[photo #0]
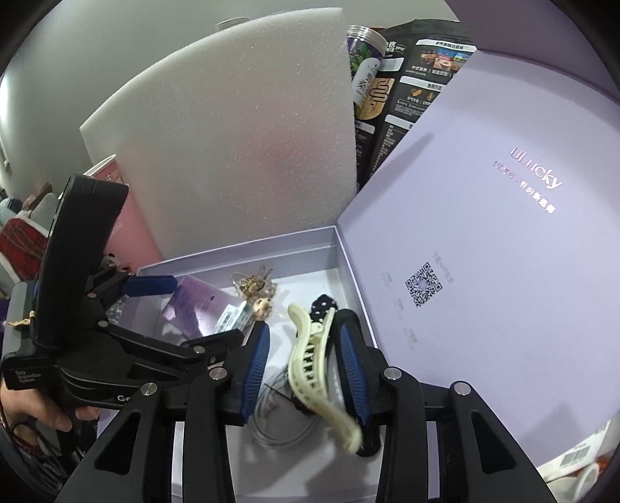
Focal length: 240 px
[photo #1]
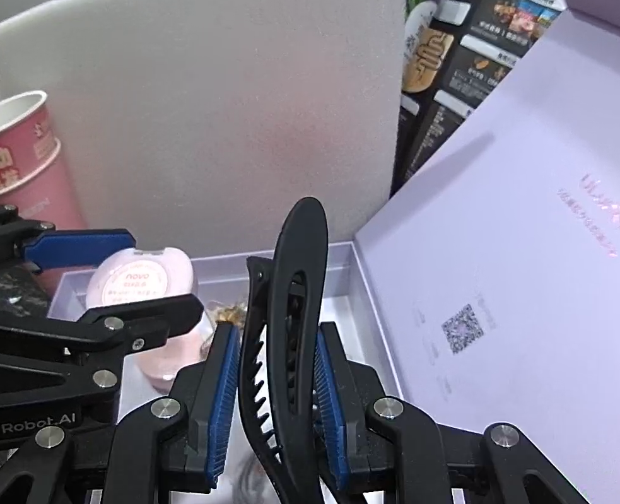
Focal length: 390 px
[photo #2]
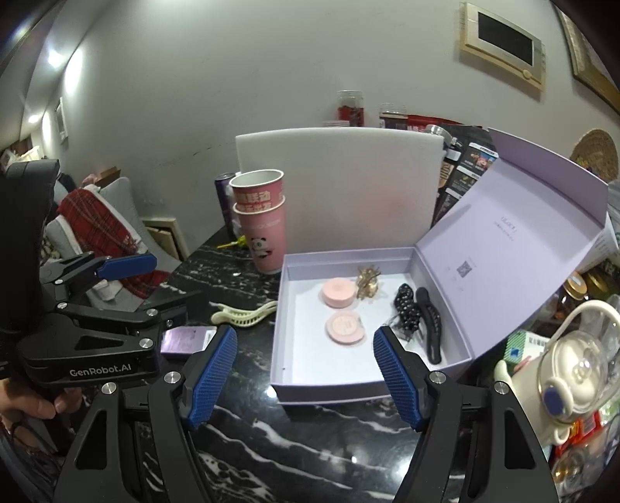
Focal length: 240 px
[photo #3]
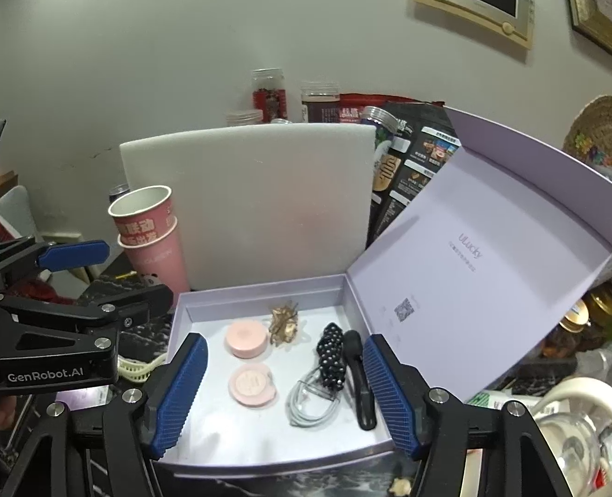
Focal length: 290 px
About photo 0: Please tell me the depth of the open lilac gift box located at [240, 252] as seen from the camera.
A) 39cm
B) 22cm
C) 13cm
B

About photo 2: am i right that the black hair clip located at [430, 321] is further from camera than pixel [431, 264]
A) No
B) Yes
A

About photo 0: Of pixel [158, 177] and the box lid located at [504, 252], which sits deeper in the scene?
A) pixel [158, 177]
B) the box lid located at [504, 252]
A

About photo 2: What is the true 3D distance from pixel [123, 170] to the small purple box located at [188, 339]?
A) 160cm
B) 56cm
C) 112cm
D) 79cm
C

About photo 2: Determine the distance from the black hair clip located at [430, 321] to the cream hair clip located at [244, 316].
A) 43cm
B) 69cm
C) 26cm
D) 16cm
C

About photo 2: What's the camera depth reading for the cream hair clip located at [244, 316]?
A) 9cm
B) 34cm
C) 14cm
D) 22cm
B

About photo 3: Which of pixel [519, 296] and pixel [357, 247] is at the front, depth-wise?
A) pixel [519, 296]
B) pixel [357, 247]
A

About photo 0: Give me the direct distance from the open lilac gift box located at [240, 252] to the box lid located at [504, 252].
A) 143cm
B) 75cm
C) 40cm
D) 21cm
D

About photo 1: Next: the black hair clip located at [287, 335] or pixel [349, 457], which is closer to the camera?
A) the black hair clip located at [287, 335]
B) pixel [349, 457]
B

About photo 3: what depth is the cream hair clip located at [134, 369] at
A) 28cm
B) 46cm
A

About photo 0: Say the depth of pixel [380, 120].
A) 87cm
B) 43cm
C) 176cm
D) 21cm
D

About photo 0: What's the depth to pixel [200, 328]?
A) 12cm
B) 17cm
B

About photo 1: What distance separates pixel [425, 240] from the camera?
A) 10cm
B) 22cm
B

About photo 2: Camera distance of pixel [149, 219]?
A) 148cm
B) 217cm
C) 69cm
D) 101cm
D

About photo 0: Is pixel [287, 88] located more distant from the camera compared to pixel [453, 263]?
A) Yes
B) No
A

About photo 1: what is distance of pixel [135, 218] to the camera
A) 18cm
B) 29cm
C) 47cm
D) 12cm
B

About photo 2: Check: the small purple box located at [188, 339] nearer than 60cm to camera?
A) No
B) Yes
B

